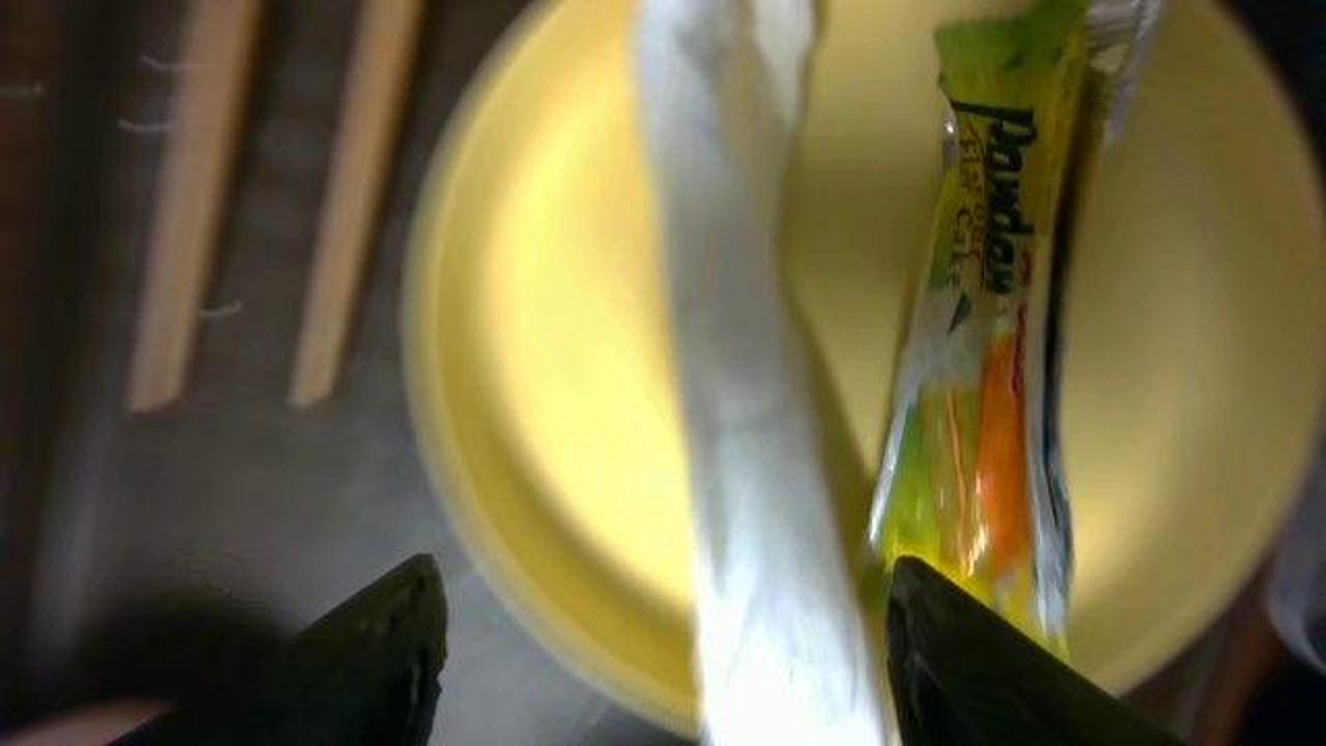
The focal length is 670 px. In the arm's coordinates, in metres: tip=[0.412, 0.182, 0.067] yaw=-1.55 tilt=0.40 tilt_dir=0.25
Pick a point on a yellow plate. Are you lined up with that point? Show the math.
Yellow plate: pixel (535, 324)
Going straight down, the gripper lands at: (684, 503)
Offset right in the picture ≈ -0.036 m
Offset up in the picture ≈ 0.043 m
Picture right, in the arm's axes = (cos(yaw), sin(yaw)) = (cos(-1.55), sin(-1.55)) = (0.021, -1.000)
Picture up, in the arm's axes = (-sin(yaw), cos(yaw)) = (1.000, 0.021)
Move = offset right × picture right + offset up × picture up = -0.036 × (0.021, -1.000) + 0.043 × (1.000, 0.021) = (0.042, 0.037) m
Goal = tip + move = (0.412, 0.182) + (0.042, 0.037) = (0.454, 0.219) m
Length of the move = √(0.042² + 0.037²) = 0.056 m
Lined up (within 0.02 m)? 0.056 ≥ 0.02, so no
